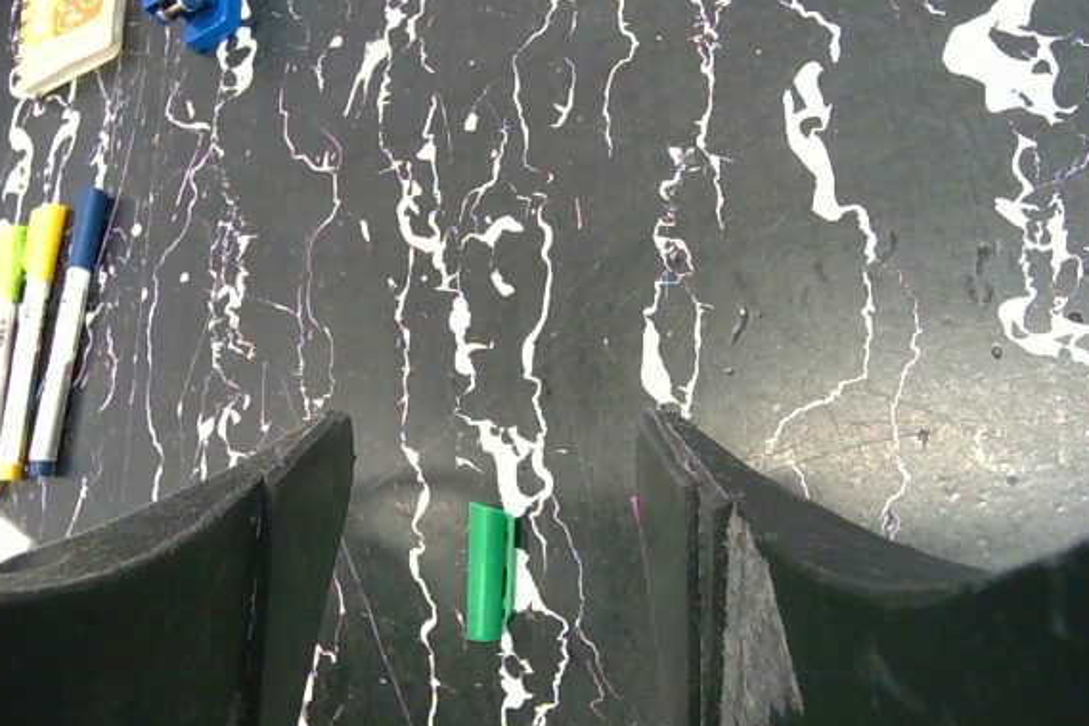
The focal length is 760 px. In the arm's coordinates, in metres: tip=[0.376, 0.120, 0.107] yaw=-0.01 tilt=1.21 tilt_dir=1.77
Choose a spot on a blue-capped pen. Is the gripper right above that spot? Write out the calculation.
Blue-capped pen: at (92, 204)
Where the gripper would land: (644, 469)
Error right in the picture ≈ -0.272 m
Error up in the picture ≈ 0.142 m
Picture right, in the arm's axes = (cos(yaw), sin(yaw)) = (cos(-0.01), sin(-0.01)) = (1.000, -0.010)
Picture up, in the arm's axes = (-sin(yaw), cos(yaw)) = (0.010, 1.000)
Move = error right × picture right + error up × picture up = -0.272 × (1.000, -0.010) + 0.142 × (0.010, 1.000) = (-0.271, 0.145) m
Target = tip + move = (0.376, 0.120) + (-0.271, 0.145) = (0.105, 0.265) m
Length of the move = √((-0.271)² + 0.145²) = 0.307 m
Lined up (within 0.02 m)? 0.307 ≥ 0.02, so no
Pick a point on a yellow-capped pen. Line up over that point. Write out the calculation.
Yellow-capped pen: at (44, 232)
Where the gripper would land: (644, 469)
Error right in the picture ≈ -0.309 m
Error up in the picture ≈ 0.134 m
Picture right, in the arm's axes = (cos(yaw), sin(yaw)) = (cos(-0.01), sin(-0.01)) = (1.000, -0.010)
Picture up, in the arm's axes = (-sin(yaw), cos(yaw)) = (0.010, 1.000)
Move = error right × picture right + error up × picture up = -0.309 × (1.000, -0.010) + 0.134 × (0.010, 1.000) = (-0.308, 0.137) m
Target = tip + move = (0.376, 0.120) + (-0.308, 0.137) = (0.068, 0.257) m
Length of the move = √((-0.308)² + 0.137²) = 0.337 m
Lined up already (within 0.02 m)? 0.337 ≥ 0.02, so no
